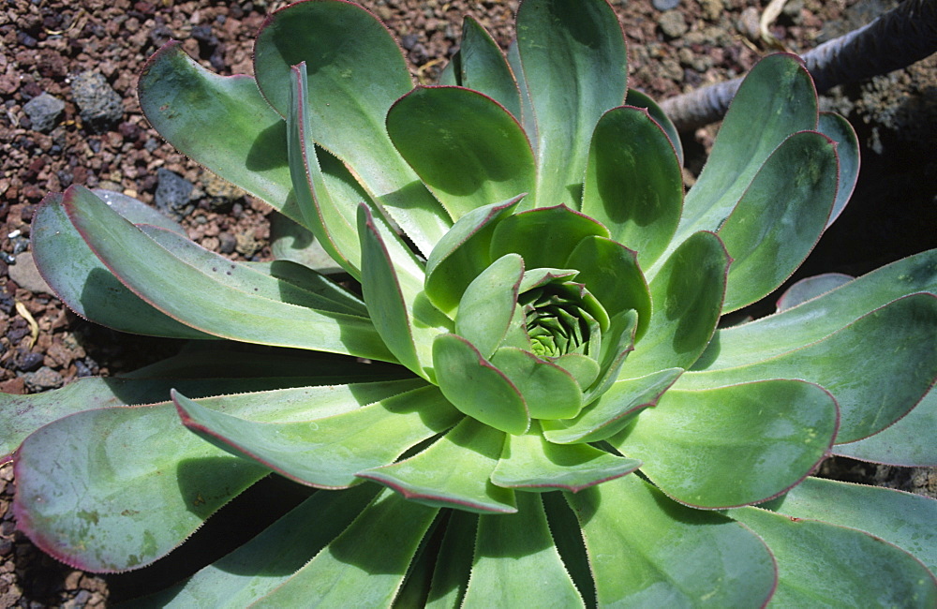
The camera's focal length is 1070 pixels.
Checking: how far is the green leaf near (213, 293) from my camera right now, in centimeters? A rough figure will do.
33cm.
